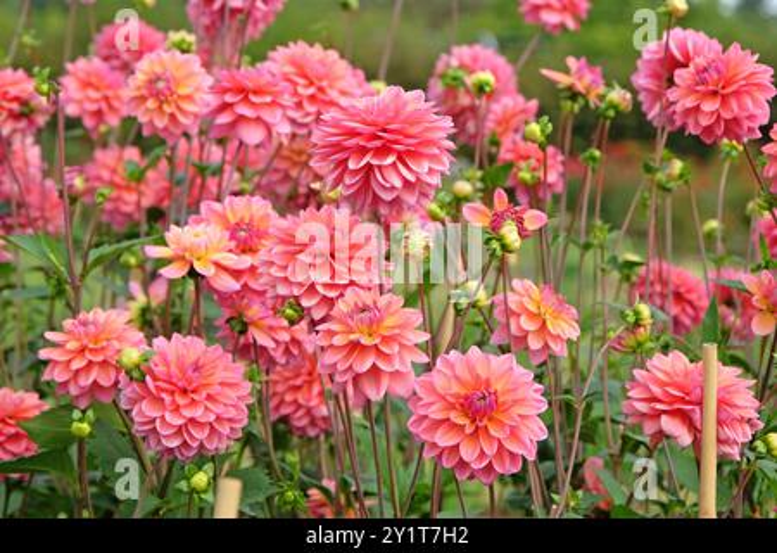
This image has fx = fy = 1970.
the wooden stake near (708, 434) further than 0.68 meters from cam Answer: yes
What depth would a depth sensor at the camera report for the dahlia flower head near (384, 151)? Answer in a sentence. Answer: From the viewpoint of this photo, the dahlia flower head near (384, 151) is 1.83 meters away.
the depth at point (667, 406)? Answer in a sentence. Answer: Looking through the camera, point (667, 406) is about 1.90 meters away.
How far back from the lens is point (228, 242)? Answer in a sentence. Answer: From the look of it, point (228, 242) is 2.05 meters from the camera.
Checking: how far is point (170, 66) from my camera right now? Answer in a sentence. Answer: Looking through the camera, point (170, 66) is about 2.35 meters away.
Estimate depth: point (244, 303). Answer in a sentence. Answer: Seen from the camera, point (244, 303) lies at a depth of 2.09 meters.
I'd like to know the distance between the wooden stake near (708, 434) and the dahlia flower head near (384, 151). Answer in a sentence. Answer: As the crow flies, the wooden stake near (708, 434) to the dahlia flower head near (384, 151) is 0.41 meters.
